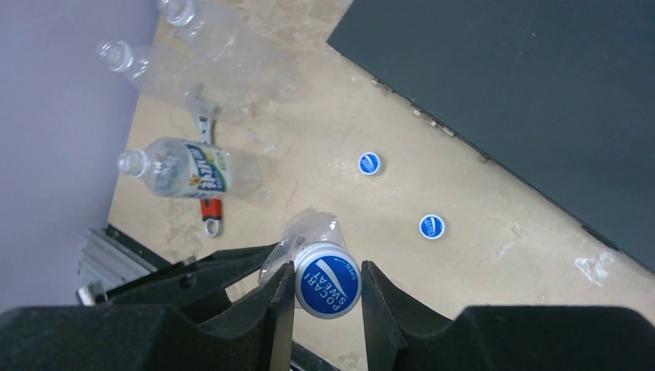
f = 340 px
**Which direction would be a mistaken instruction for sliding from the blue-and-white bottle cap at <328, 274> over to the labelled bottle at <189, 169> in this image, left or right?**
right

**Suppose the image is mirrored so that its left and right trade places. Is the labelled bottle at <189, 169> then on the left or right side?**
right

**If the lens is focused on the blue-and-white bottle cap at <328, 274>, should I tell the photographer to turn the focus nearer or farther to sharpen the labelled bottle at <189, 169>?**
farther

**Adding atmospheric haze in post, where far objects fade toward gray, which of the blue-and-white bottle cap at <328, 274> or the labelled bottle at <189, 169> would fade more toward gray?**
the labelled bottle

